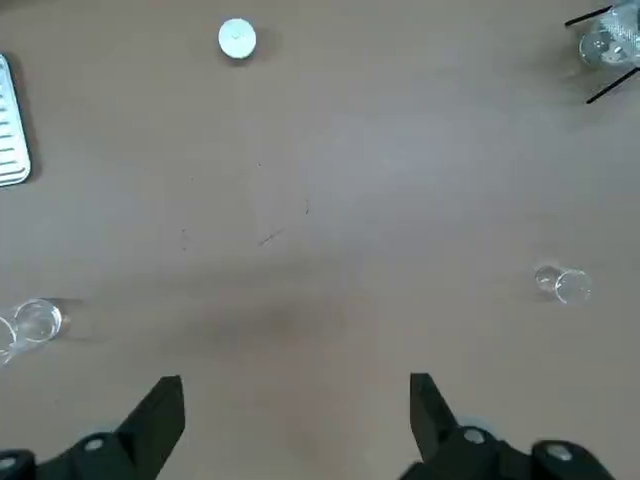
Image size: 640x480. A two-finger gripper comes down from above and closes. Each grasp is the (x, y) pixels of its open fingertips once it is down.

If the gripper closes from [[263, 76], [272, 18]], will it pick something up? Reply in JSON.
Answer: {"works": false, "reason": "slips"}

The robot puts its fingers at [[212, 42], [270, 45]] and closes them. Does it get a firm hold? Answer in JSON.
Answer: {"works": true}

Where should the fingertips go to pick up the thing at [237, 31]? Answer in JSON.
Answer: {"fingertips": [[221, 58], [262, 33]]}

